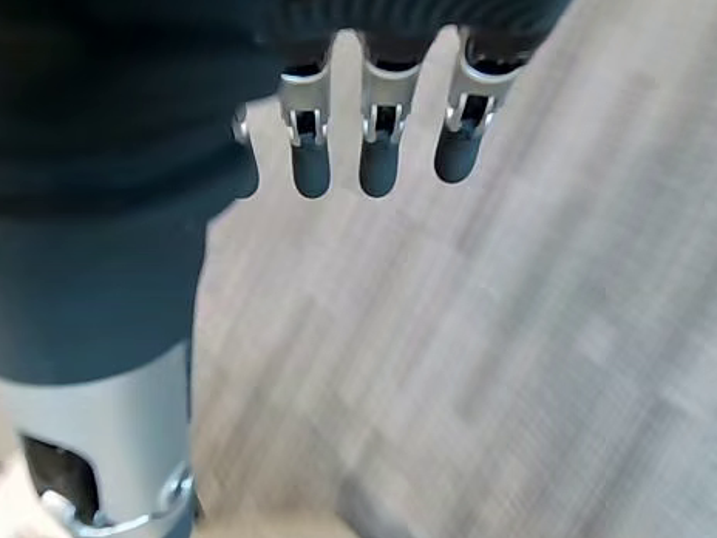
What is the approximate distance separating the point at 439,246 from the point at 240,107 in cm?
64.1

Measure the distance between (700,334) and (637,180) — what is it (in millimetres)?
173

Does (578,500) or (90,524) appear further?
(578,500)

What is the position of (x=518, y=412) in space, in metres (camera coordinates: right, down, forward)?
(0.177, 0.162, 0.579)

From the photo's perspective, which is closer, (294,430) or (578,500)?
(578,500)

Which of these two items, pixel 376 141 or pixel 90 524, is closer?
pixel 90 524

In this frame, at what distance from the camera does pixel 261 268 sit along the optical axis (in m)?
0.869

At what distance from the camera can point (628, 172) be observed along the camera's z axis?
23.17 inches

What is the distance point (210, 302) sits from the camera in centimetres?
92.0

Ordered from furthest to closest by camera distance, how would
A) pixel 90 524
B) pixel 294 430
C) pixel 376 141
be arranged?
pixel 294 430 → pixel 376 141 → pixel 90 524

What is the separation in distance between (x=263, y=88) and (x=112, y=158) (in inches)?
0.96

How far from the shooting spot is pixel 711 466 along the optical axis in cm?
48.5

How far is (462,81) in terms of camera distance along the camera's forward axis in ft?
0.443

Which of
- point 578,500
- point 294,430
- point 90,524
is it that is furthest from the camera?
point 294,430

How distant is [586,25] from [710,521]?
1.829 feet

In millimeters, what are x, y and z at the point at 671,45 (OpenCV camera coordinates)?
(338, -244, 602)

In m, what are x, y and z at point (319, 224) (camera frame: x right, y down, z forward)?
(-0.068, -0.075, 0.828)

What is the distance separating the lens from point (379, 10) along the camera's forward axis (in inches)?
2.59

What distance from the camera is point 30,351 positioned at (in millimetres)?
57

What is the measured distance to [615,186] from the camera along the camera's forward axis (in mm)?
592

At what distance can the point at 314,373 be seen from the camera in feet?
2.439

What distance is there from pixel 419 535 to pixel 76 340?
61.7 cm

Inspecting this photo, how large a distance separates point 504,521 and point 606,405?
165mm
